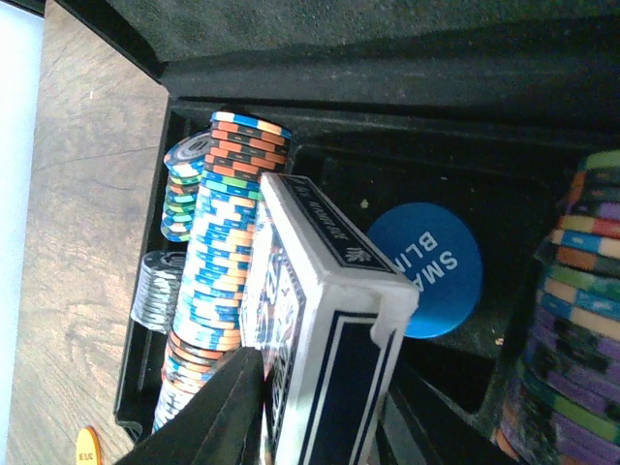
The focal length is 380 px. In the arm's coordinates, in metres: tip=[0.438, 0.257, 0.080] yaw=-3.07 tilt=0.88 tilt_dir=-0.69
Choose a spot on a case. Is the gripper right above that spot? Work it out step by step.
Case: at (401, 97)
Where the gripper would land: (314, 368)
Error right in the image ≈ 0.014 m
Error up in the image ≈ 0.076 m
Image right, in the arm's axes = (cos(yaw), sin(yaw)) = (cos(-3.07), sin(-3.07)) = (-0.997, -0.072)
Image up, in the arm's axes = (-sin(yaw), cos(yaw)) = (0.072, -0.997)
Move = error right × image right + error up × image up = 0.014 × (-0.997, -0.072) + 0.076 × (0.072, -0.997) = (-0.008, -0.077) m
Target = tip + move = (0.438, 0.257) + (-0.008, -0.077) = (0.430, 0.180) m
Length of the move = √((-0.008)² + (-0.077)²) = 0.077 m
Lined up (within 0.02 m)? 0.077 ≥ 0.02, so no
